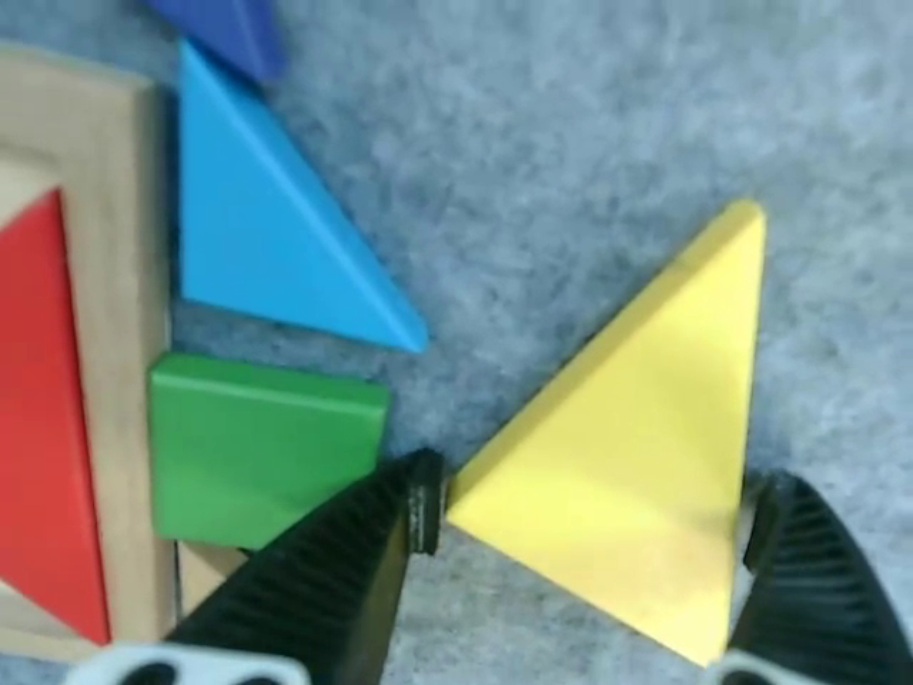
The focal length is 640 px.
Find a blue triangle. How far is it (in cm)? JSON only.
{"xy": [257, 229], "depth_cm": 8.3}
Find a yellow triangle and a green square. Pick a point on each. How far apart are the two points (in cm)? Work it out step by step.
Yellow triangle: pixel (628, 470), depth: about 10.0 cm
Green square: pixel (257, 444), depth: about 10.2 cm
Difference across the image: about 5.8 cm
Depth difference = 10.2 - 10.0 = 0.2 cm
Straight-line distance = sqrt(difference across the image^2 + depth difference^2) = sqrt(5.8^2 + 0.2^2) = 5.8 cm
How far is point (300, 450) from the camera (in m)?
0.10
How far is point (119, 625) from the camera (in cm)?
12.7
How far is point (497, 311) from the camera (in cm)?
9.8
